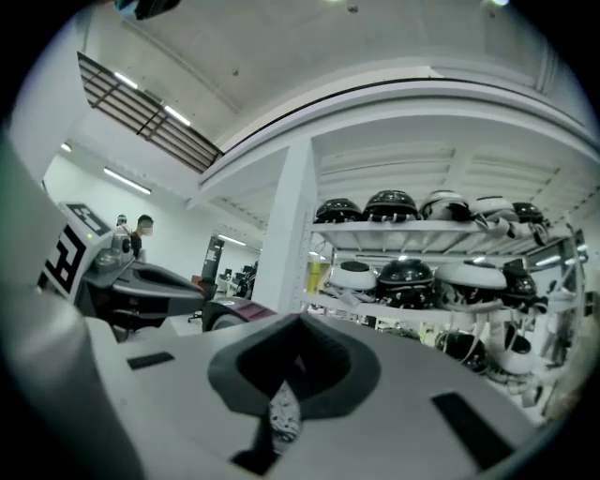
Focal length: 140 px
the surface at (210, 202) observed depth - 2.61m
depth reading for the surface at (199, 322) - 2.66m
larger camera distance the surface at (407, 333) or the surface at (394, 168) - The surface at (394, 168)
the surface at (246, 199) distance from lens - 2.74m
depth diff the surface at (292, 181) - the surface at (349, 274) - 0.23m
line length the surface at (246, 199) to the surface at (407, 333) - 3.08m
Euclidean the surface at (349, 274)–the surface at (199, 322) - 3.72m
